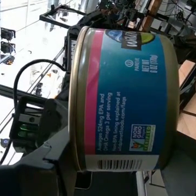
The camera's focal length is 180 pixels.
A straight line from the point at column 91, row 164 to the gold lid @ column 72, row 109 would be 2.8 cm long.
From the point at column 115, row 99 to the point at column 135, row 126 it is 1.4 cm.
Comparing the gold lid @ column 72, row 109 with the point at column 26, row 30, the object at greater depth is the point at column 26, row 30.
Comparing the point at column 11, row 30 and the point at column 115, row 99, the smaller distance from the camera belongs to the point at column 115, row 99.
